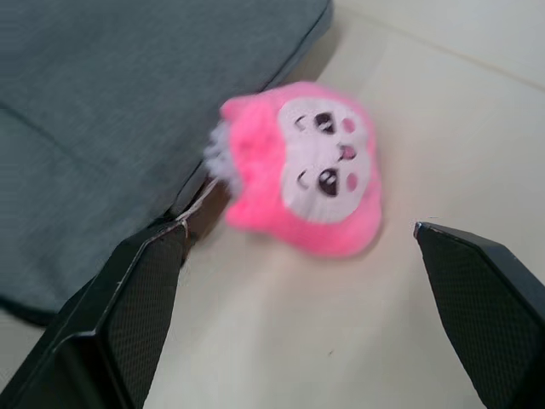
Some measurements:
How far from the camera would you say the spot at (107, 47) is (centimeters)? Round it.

I'd say 20 centimeters.

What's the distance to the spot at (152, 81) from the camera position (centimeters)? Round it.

That's 20 centimeters.

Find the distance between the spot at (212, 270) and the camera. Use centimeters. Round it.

19 centimeters or so.

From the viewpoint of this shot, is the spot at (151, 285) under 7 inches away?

yes

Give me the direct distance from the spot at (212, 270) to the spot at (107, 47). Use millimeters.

Somewhere around 152 millimeters.

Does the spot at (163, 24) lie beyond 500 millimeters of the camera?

no

